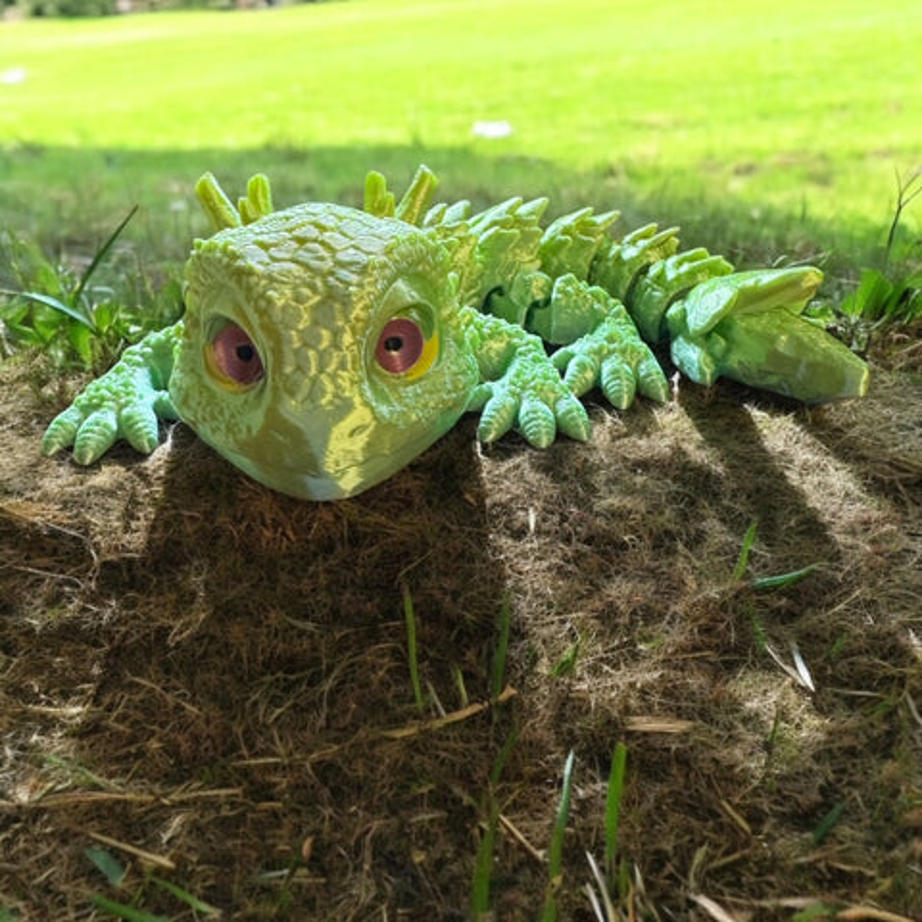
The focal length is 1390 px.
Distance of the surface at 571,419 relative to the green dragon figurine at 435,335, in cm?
approximately 5.5 centimeters

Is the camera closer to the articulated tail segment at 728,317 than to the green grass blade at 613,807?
no

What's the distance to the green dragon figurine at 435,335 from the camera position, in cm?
approximately 34.1 centimeters

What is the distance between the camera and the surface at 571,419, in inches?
approximately 14.9 inches

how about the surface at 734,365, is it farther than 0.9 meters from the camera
no

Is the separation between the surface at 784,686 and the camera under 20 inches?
yes

